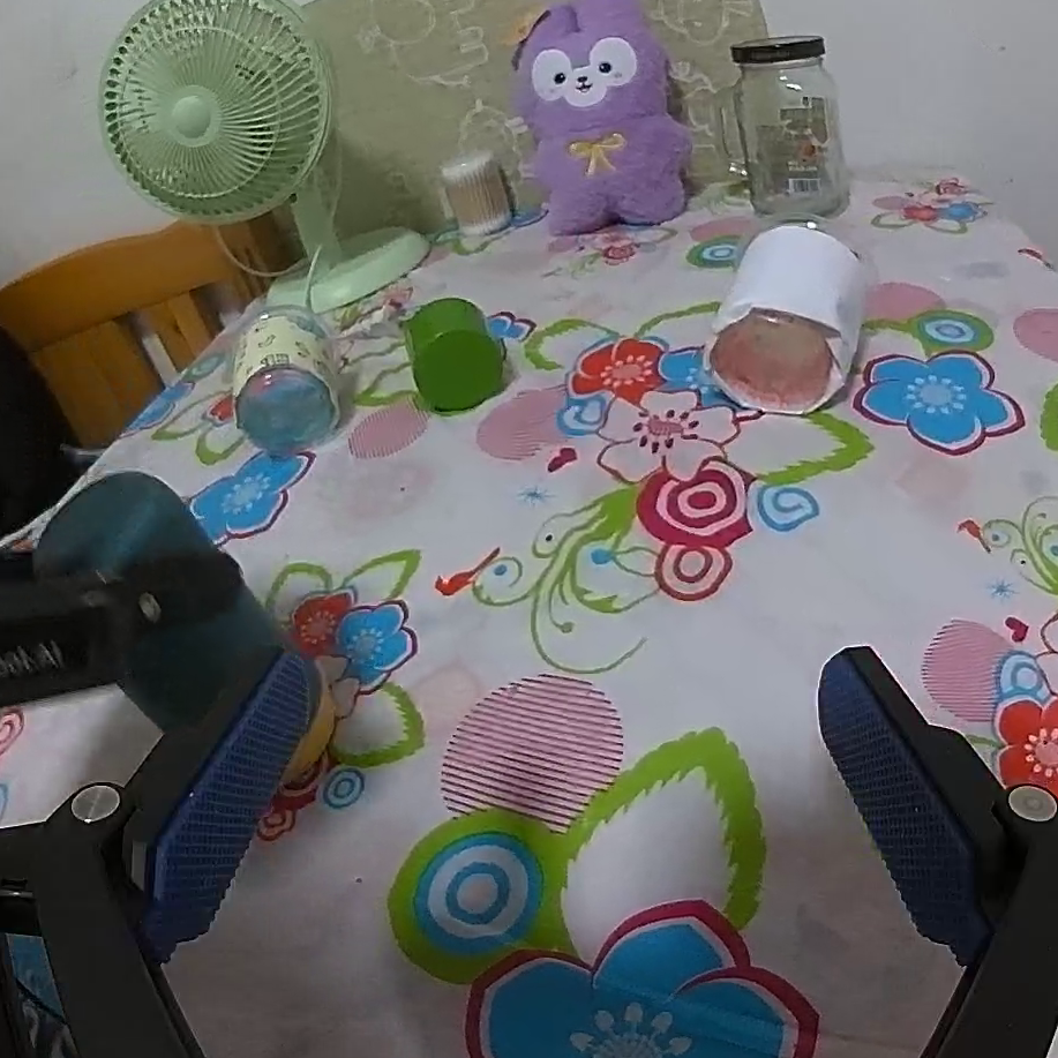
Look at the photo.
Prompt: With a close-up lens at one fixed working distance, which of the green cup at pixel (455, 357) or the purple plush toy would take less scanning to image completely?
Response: the green cup

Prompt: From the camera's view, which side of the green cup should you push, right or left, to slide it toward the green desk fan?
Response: right

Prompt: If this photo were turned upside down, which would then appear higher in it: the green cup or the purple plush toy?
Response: the green cup

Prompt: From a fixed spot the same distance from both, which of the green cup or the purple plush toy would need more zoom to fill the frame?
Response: the green cup

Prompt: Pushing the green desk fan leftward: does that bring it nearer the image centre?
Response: no

